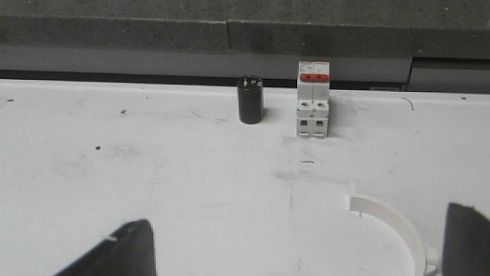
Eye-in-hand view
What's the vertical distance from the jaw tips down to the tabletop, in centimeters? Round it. 25cm.
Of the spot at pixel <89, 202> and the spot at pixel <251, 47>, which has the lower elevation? The spot at pixel <89, 202>.
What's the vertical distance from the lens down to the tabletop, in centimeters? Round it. 35cm.
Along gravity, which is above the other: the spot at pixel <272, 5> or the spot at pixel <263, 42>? The spot at pixel <272, 5>.
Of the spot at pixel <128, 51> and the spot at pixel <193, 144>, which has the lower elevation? The spot at pixel <193, 144>.
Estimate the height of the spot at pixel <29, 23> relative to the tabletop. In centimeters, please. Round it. 8cm.
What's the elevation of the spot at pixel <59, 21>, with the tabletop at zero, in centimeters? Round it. 9cm.
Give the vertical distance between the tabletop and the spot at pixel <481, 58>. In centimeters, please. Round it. 5cm.
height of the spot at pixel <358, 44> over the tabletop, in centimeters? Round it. 7cm.
